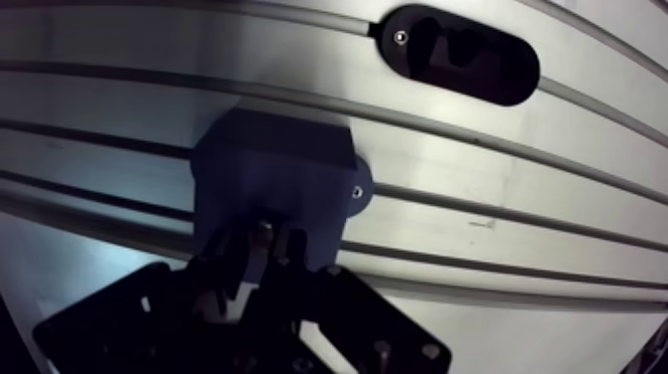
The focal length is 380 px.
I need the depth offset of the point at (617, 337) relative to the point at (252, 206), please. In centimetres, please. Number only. 15
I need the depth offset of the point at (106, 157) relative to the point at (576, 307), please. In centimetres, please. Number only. -6
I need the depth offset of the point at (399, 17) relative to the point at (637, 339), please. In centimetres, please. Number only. -15
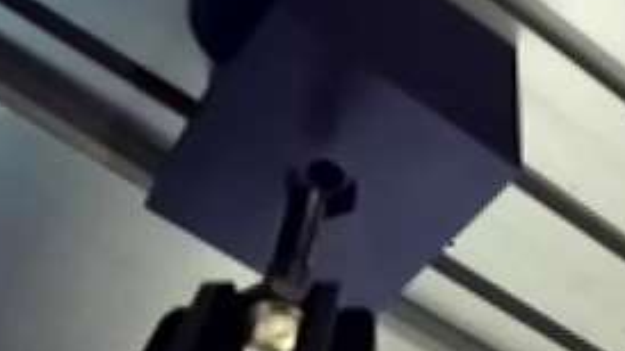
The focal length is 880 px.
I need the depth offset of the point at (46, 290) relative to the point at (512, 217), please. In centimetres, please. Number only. 5
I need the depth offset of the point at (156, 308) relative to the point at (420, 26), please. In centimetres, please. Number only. 11
